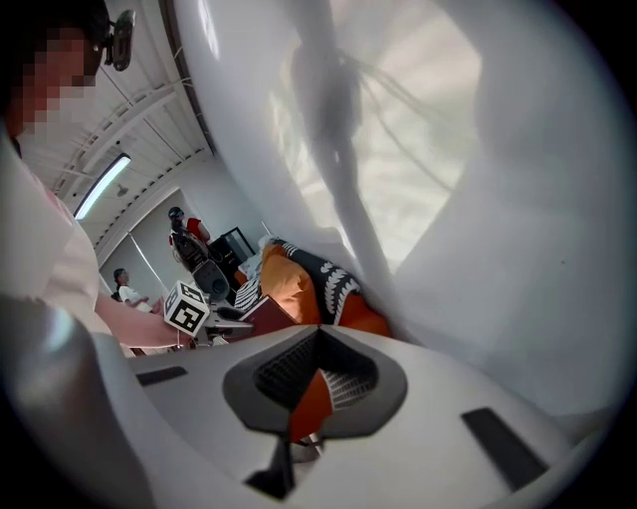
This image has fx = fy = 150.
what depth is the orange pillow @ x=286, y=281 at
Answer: 42.5 centimetres
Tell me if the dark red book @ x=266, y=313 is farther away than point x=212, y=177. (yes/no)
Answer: No
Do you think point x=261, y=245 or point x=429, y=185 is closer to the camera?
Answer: Point x=429, y=185
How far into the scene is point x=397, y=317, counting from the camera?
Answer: 32.8 centimetres
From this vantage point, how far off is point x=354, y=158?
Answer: 16.9 centimetres
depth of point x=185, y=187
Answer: 230.7 centimetres
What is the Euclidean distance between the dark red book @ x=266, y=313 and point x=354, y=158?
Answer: 35.7 centimetres
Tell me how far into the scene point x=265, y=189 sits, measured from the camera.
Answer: 69.9 centimetres
